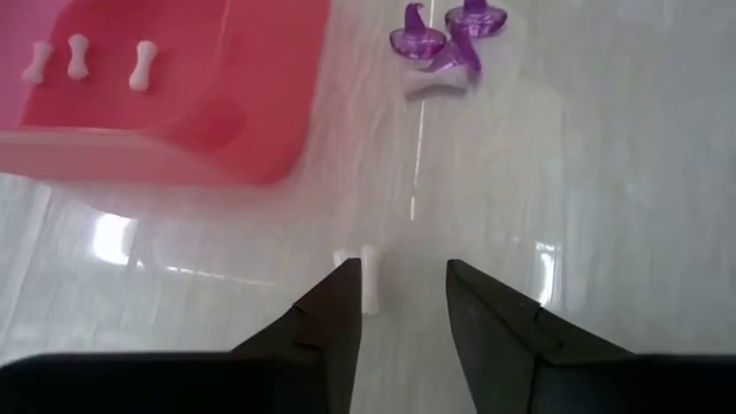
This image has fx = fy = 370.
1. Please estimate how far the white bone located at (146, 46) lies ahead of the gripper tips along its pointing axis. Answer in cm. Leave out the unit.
10
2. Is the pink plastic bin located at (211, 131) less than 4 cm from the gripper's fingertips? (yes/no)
No
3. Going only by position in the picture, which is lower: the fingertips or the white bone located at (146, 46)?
The fingertips
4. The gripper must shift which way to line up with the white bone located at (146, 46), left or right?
left
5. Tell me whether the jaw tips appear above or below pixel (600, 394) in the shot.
Above
